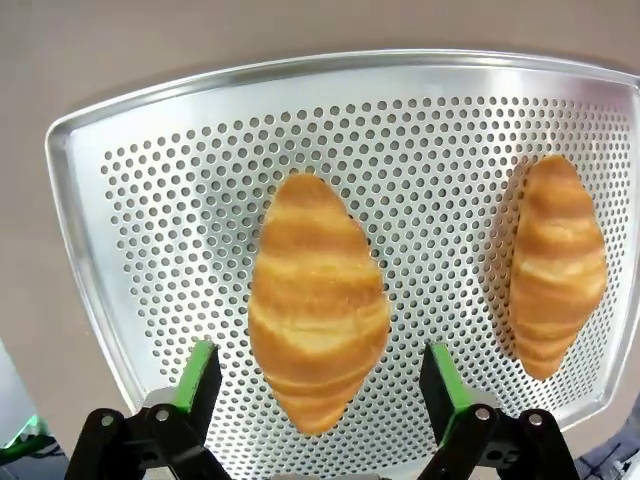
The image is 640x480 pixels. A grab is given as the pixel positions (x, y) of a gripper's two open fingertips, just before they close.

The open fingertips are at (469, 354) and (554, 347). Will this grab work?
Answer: No

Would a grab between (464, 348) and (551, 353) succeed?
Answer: No

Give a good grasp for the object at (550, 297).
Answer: [[508, 205], [599, 224]]

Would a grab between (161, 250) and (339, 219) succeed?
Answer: No

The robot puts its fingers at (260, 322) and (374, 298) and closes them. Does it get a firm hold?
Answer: No

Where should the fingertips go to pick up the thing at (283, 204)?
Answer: [[230, 321], [404, 317]]

